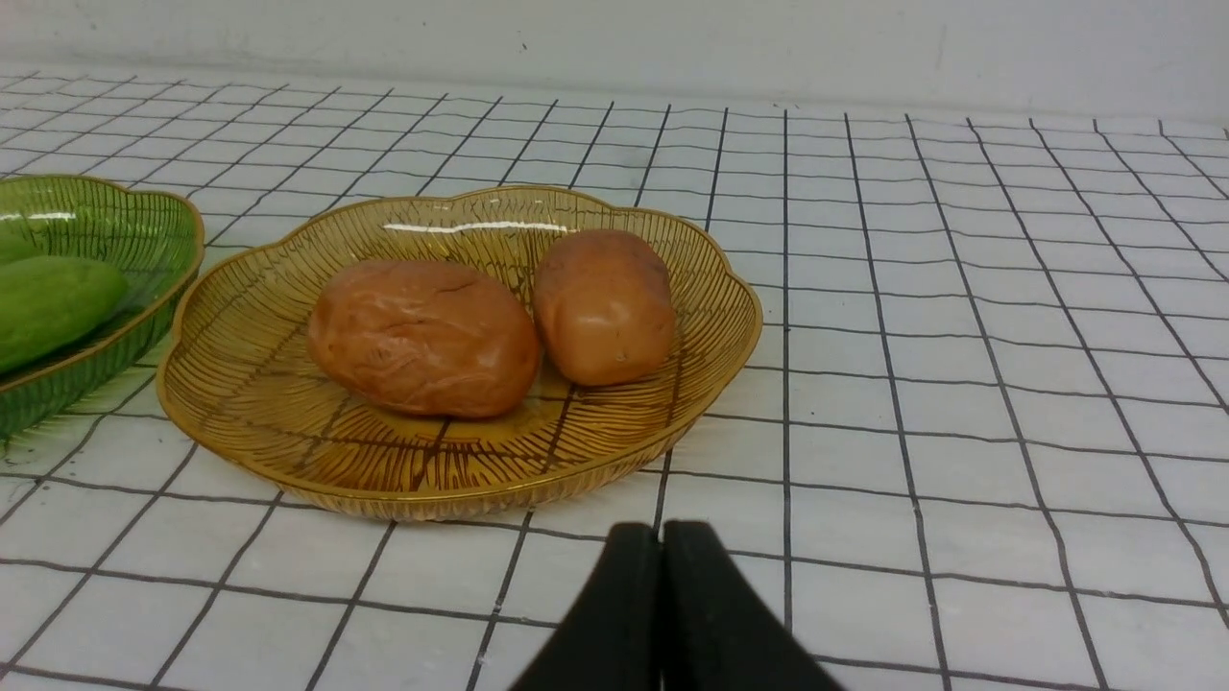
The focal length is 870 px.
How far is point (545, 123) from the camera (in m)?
0.68
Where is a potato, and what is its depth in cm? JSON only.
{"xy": [420, 327], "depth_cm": 33.5}
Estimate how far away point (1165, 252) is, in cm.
51.0
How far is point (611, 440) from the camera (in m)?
0.36
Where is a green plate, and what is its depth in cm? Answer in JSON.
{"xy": [87, 219], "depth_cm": 48.1}
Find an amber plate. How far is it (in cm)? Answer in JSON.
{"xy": [373, 464], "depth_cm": 35.1}
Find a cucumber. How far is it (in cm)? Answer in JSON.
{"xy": [61, 291], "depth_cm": 39.5}
